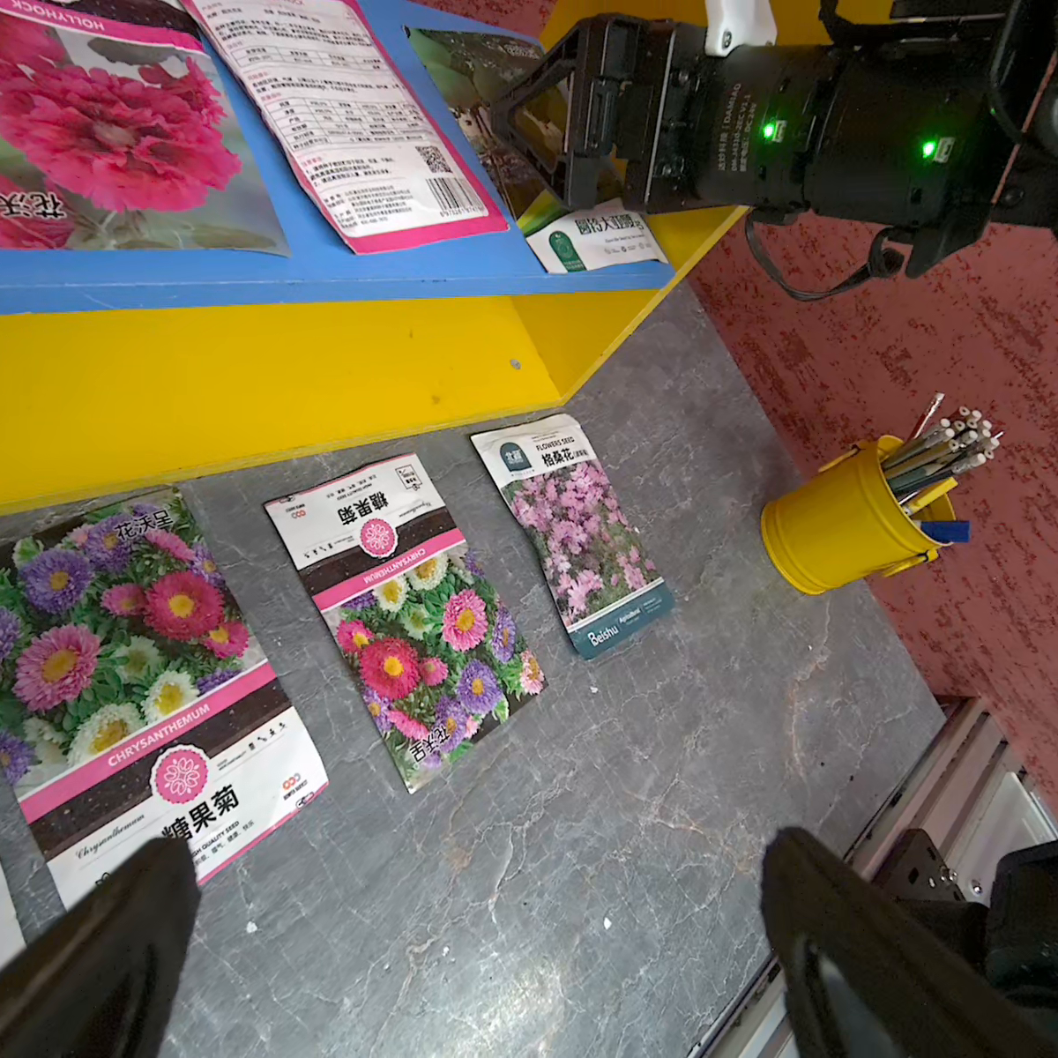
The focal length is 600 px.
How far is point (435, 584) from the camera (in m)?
0.376
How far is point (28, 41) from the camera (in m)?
0.219
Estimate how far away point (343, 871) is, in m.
0.290
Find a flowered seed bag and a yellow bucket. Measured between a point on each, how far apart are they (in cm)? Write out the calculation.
Flowered seed bag: pixel (609, 589), depth ≈ 43.2 cm
Yellow bucket: pixel (838, 531), depth ≈ 49.9 cm
Gap in the image plane ≈ 21.1 cm
Depth gap = 49.9 − 43.2 = 6.7 cm
Distance = √(gap in the image plane² + depth gap²) = √(21.1² + 6.7²) = 22.1 cm
